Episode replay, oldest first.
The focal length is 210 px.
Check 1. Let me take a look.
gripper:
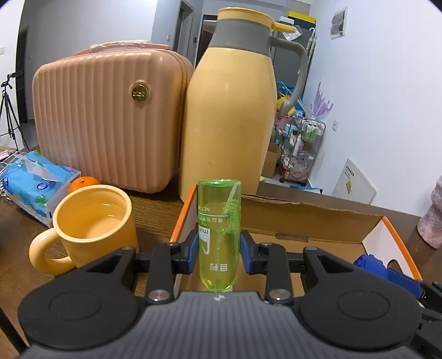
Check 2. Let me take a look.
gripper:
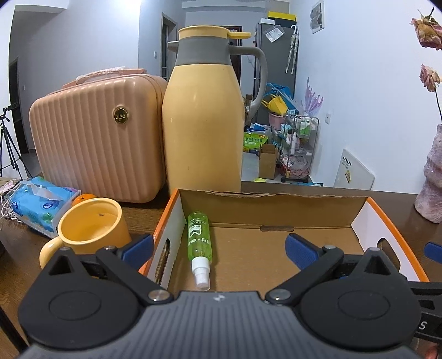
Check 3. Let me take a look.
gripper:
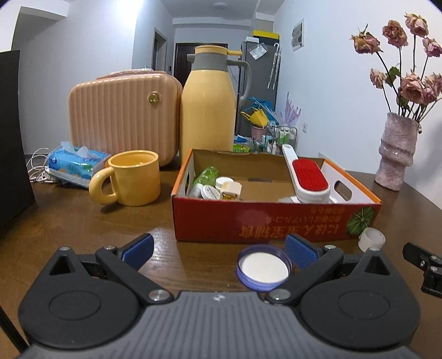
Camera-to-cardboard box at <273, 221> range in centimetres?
26.0 centimetres
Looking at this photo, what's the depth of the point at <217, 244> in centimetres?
27.5 centimetres
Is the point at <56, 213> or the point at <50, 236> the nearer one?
the point at <50, 236>
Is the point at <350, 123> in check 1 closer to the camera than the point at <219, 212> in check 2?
no
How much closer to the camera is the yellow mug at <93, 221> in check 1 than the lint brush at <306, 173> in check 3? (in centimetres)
9.0 centimetres
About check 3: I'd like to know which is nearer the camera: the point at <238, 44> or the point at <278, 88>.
the point at <278, 88>
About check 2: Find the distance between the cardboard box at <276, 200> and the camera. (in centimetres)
30.5 centimetres
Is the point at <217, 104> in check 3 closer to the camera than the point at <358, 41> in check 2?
yes
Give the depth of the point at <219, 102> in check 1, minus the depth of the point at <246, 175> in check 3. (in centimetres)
-22.6 centimetres
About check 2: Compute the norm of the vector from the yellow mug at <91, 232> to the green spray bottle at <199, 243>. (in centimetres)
16.7 centimetres
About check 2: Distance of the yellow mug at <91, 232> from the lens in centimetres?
26.1 centimetres
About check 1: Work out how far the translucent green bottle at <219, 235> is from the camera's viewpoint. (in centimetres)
13.6 centimetres
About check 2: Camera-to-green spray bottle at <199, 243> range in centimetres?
26.1 centimetres
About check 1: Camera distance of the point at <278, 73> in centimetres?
237.0 centimetres
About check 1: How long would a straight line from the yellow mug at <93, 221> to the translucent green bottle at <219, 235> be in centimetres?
19.1 centimetres
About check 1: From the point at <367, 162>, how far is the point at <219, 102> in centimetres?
117.1 centimetres
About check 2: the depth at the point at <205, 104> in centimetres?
28.0 centimetres
